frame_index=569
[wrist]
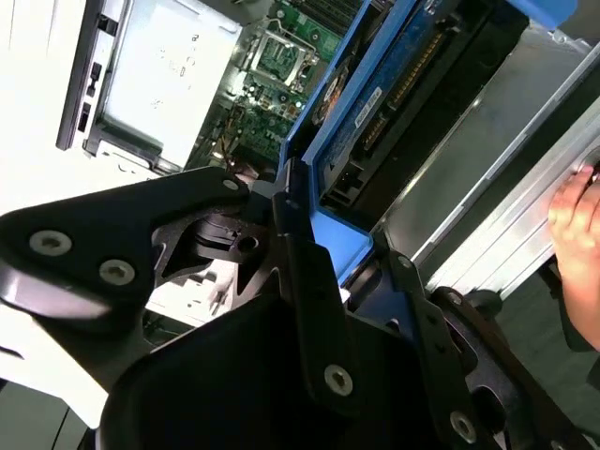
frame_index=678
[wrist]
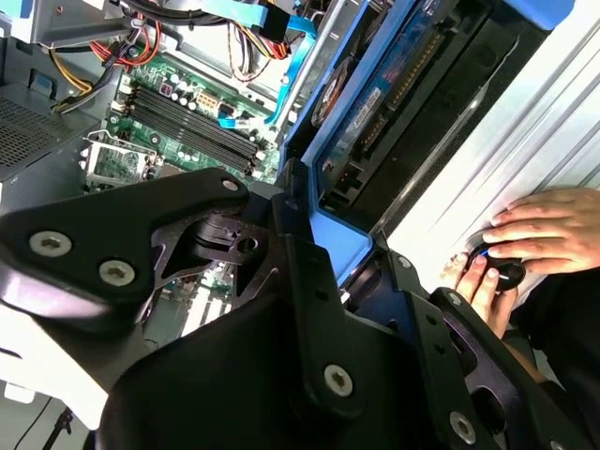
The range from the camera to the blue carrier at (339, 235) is 0.135 m.
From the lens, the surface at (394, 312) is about 0.103 m away.
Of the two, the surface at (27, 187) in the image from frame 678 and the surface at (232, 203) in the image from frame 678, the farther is the surface at (27, 187) in the image from frame 678.
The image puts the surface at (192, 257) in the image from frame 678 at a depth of 0.105 m.
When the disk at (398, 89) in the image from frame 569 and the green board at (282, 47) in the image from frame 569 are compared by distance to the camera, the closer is the disk.
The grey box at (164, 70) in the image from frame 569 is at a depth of 0.288 m.
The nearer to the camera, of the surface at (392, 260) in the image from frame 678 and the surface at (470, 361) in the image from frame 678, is the surface at (470, 361) in the image from frame 678.
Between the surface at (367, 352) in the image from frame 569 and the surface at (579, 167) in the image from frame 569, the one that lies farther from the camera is the surface at (579, 167) in the image from frame 569.
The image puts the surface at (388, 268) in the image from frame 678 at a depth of 0.122 m.
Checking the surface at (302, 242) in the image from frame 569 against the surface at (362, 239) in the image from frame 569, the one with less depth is the surface at (302, 242) in the image from frame 569.
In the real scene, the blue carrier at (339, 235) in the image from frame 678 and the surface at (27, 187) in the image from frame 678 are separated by 0.292 m, point to point.
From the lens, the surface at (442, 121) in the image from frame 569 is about 0.125 m away.
